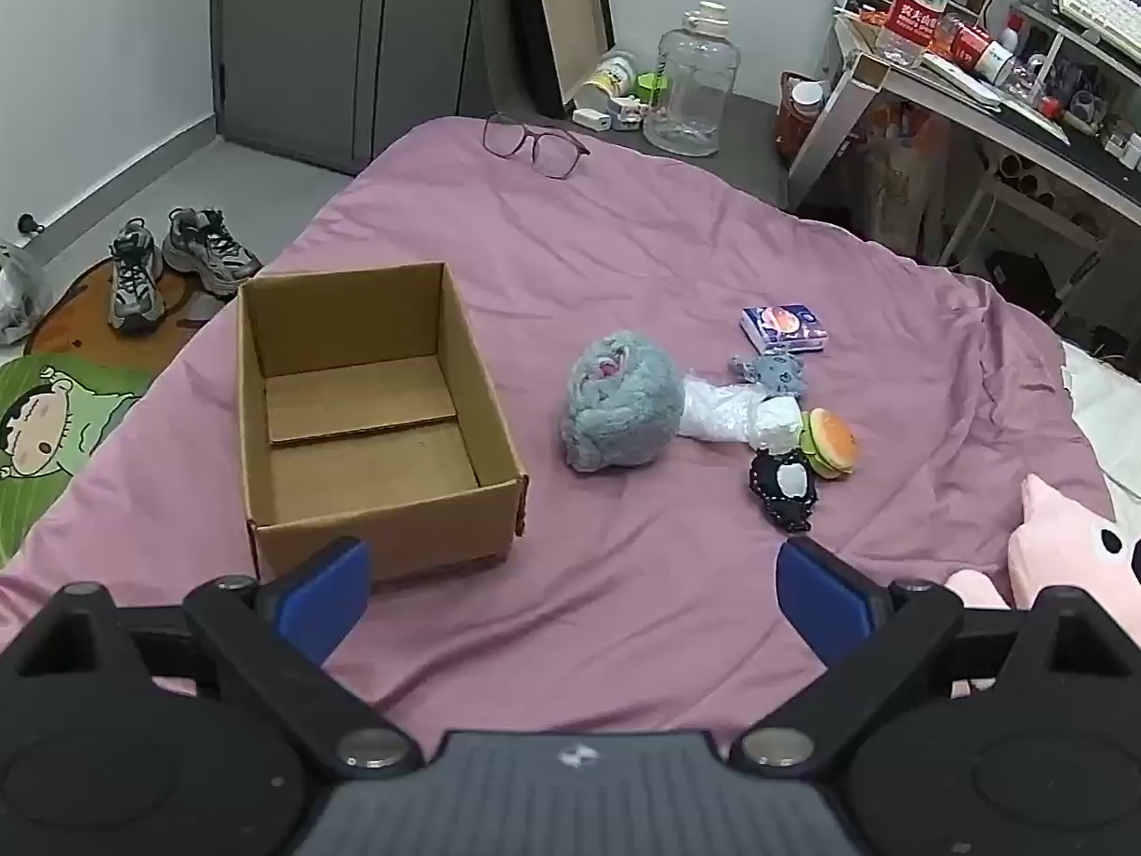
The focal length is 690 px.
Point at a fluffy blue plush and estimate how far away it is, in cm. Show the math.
Position in the image: (621, 416)
Opposite edges: (622, 332), (622, 465)
Apparent size = 465 - 332 = 133 px
True size ≈ 9.6 cm
Distance from the camera = focal length × true size / apparent size = 690 × 9.6 / 133 = 49.8 cm
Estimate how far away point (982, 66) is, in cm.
83.6
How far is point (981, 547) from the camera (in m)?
0.517
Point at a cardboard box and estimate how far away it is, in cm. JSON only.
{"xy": [368, 411], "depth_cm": 50.2}
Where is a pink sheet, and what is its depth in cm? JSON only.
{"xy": [631, 609], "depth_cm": 42.6}
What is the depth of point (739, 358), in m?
0.617
